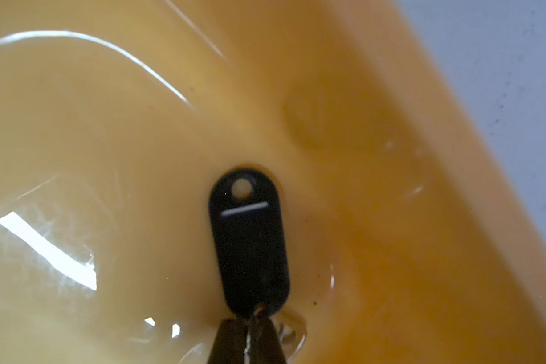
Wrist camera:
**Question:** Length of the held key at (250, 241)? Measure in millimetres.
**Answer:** 45

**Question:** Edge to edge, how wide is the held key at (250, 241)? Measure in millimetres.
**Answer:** 23

